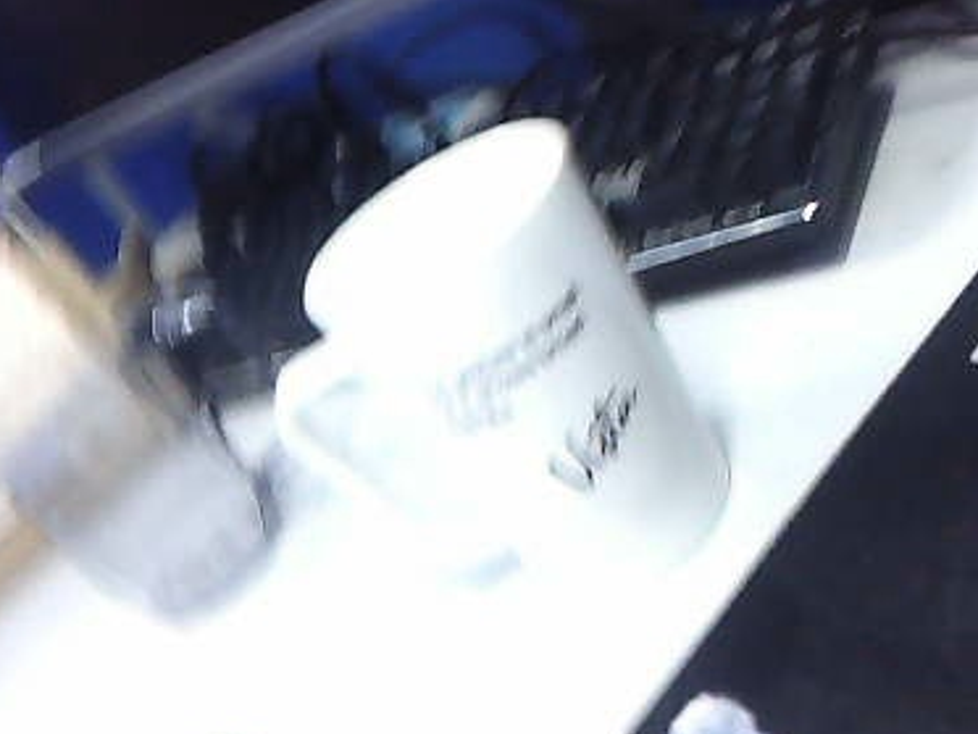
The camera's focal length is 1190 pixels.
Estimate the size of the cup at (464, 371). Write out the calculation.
Actual size ≈ 12.4 cm
Edge pixels: (377, 192), (560, 565)
Size in pixels = √((560 − 377)² + (565 − 192)²) = 415 px
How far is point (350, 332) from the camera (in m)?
0.309
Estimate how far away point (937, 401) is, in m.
0.353
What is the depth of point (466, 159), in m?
0.357
